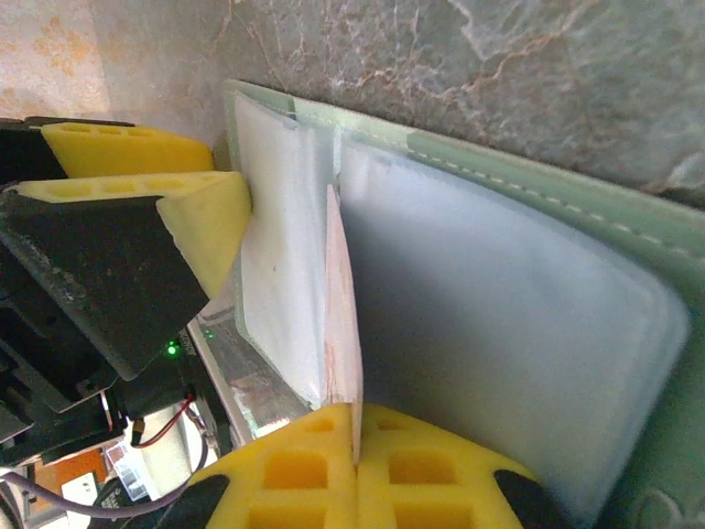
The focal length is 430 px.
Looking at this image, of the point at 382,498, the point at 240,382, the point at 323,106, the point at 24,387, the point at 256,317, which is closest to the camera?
the point at 382,498

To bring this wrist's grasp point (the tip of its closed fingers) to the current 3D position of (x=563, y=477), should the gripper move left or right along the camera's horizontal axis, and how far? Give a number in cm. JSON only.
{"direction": "right", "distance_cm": 3.1}

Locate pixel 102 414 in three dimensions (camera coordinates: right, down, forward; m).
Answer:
(-0.214, 0.129, 0.359)

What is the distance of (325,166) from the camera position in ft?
0.34

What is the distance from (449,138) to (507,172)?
0.49 inches

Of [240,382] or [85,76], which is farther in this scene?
[85,76]

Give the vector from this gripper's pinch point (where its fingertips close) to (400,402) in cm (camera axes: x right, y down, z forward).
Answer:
(1.0, -0.2, 0.6)

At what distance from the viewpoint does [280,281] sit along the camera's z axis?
151mm

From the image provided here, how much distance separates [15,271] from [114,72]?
0.38 meters

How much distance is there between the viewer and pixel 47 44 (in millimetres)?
473

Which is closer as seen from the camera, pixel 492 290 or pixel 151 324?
pixel 492 290

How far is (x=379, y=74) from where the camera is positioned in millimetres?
82

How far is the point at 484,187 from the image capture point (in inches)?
2.60

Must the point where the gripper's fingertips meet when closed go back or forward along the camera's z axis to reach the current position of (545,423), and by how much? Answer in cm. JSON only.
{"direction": "back", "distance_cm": 2.8}

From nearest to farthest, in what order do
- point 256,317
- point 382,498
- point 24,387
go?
point 382,498 < point 24,387 < point 256,317

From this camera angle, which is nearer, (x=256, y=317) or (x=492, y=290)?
(x=492, y=290)

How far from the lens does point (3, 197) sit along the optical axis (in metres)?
0.10

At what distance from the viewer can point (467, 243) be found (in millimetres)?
71

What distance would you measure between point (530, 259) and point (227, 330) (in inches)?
8.59

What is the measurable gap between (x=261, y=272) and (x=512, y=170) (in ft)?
0.40

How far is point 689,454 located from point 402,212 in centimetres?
5.5

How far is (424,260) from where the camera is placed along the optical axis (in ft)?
0.27

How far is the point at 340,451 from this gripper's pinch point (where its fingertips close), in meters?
0.02

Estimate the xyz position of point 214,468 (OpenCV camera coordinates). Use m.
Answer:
(-0.022, 0.032, 0.066)

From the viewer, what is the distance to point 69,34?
1.570 feet

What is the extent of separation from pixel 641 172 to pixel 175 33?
0.688ft

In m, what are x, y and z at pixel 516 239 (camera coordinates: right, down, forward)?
(0.023, -0.003, 0.063)
